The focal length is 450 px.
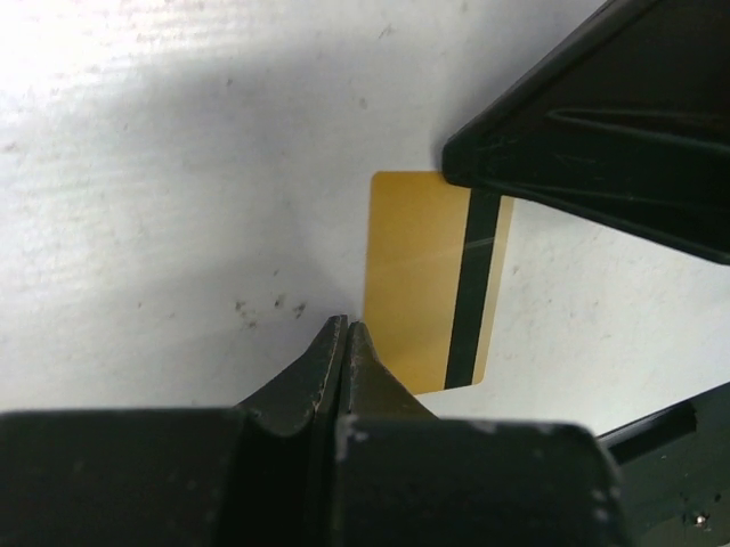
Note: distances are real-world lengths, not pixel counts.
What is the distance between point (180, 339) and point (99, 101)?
0.223ft

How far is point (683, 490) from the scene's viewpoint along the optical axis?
270 millimetres

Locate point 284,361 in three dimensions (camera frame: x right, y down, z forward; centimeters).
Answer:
(-2.6, 2.8, 15.0)

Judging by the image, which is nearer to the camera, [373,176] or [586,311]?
[373,176]

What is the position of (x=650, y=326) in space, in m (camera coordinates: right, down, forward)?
(0.134, 0.022, 0.206)

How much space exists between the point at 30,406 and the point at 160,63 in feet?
0.338

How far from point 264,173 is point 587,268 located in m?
0.133

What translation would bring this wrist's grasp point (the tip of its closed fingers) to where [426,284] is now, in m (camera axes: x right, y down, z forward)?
(0.027, -0.015, 0.008)

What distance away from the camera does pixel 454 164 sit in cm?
13.1

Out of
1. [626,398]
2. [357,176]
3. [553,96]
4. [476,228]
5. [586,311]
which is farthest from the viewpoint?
[626,398]

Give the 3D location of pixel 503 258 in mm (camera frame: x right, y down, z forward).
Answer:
(52, -8, 164)

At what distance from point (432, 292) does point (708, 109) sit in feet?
0.300

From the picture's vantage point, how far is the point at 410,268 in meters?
0.153

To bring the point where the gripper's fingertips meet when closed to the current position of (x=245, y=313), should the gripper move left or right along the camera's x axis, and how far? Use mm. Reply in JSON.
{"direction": "left", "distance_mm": 31}

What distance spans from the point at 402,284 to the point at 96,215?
0.093 metres

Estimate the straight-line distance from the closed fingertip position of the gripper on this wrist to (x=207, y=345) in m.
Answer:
0.045

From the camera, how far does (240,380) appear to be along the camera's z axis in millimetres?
147

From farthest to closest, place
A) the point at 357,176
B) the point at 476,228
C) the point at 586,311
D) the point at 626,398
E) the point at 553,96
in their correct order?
the point at 626,398, the point at 586,311, the point at 476,228, the point at 357,176, the point at 553,96

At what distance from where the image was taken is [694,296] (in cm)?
20.9

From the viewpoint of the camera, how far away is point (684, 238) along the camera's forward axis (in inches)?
3.97

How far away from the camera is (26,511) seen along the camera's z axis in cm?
3.0

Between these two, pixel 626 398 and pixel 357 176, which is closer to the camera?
pixel 357 176

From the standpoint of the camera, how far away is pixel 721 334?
0.745ft

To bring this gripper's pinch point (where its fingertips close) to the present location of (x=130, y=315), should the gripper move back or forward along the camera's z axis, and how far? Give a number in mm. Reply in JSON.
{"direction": "back", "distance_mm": 21}

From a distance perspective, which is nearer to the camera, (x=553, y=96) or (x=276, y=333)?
(x=553, y=96)

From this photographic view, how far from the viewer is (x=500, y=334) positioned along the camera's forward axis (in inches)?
6.98

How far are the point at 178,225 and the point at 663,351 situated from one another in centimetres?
22.4
